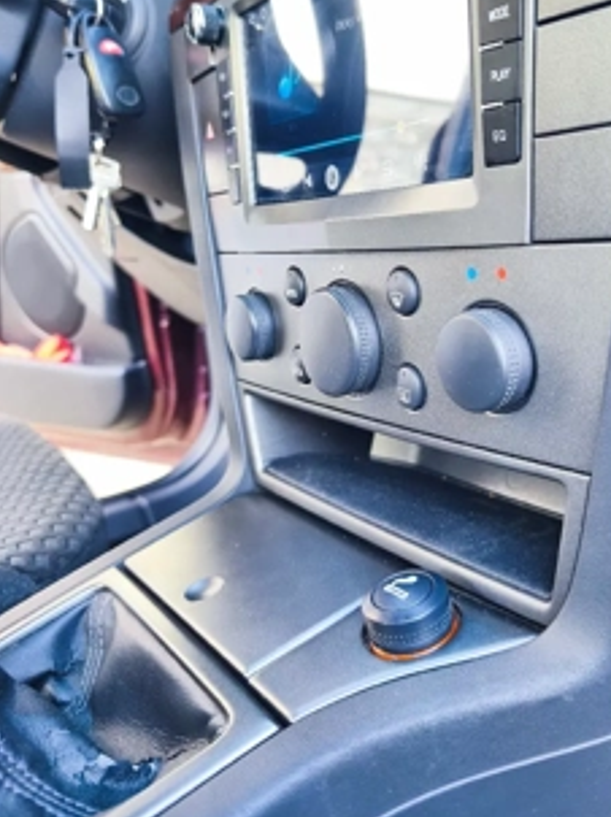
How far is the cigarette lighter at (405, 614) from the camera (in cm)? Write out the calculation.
Edges: (362, 616), (460, 616)
True size ≈ 3.3 cm
Size in the image = 460 - 362 = 98 px
Focal length ≈ 720 px
Depth = focal length · true size / size in the image = 720 · 3.3 / 98 = 24.2 cm
